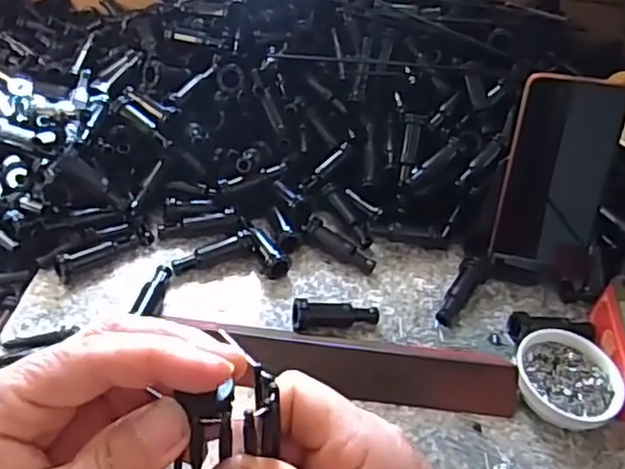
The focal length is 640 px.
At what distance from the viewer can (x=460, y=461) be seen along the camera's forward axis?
0.448 m

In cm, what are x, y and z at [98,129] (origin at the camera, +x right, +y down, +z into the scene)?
(-18.9, -9.4, 54.8)

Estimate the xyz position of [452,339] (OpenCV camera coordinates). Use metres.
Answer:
(0.109, 0.080, 0.518)

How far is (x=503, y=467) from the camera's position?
0.448 m

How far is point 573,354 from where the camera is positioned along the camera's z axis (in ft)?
1.640

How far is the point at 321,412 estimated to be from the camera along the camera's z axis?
0.230 m

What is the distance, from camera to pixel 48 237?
51.8 centimetres

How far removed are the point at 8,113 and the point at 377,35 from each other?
355mm

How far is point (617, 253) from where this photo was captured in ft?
1.854

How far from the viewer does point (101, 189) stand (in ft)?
1.677

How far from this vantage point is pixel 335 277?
548 mm

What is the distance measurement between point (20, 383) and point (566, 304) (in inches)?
18.84

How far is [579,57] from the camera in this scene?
722 millimetres

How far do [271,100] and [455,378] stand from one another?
0.292m

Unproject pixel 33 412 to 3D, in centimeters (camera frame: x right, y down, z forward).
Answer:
(-8.4, 5.3, 19.3)
